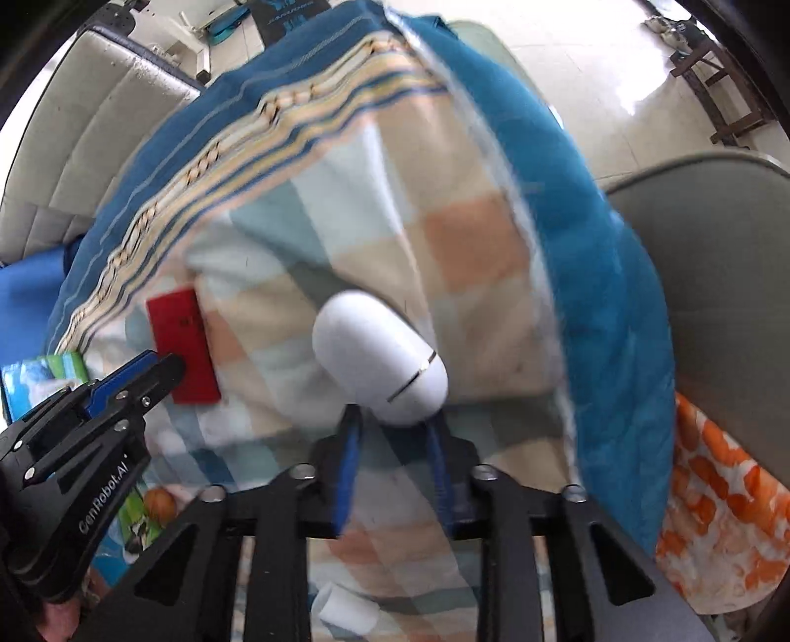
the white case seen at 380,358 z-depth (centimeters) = 9.2
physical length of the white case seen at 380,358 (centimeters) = 5.0
